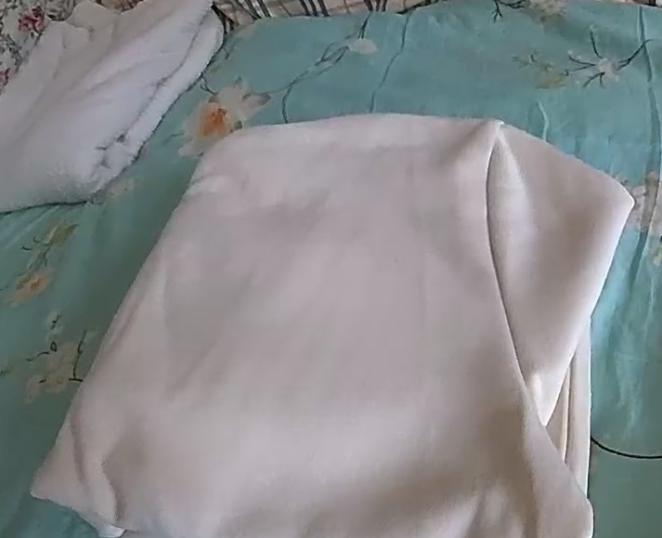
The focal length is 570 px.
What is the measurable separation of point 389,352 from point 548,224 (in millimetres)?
111

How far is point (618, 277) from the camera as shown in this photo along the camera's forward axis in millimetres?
302

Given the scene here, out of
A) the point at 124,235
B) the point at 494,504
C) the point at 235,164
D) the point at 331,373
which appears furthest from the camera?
the point at 124,235

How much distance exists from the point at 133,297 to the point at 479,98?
0.31m

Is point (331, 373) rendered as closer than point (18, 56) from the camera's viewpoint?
Yes

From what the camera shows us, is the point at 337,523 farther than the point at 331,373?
No

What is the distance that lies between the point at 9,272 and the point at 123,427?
36.6 cm

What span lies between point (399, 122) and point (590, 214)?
13.1 centimetres

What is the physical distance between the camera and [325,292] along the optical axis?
0.885ft

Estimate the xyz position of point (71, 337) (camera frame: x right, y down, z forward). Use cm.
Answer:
(-19.2, 4.4, 39.1)

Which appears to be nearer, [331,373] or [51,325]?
[331,373]

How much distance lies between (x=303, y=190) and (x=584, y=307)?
17.1 cm

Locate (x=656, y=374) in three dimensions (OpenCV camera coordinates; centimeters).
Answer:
(15.8, 4.4, 24.2)

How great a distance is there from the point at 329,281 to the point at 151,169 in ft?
1.09

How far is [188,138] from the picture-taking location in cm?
57.2

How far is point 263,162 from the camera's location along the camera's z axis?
14.00 inches

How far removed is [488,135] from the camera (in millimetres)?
323

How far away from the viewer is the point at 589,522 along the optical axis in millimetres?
161

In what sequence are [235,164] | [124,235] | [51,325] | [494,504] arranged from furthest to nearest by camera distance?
[124,235] → [51,325] → [235,164] → [494,504]

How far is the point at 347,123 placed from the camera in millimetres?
356

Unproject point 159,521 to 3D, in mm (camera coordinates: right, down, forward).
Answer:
(-70, 98, 205)

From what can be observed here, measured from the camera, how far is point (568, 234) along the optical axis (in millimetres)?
270

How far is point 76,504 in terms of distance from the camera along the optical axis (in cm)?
21.5
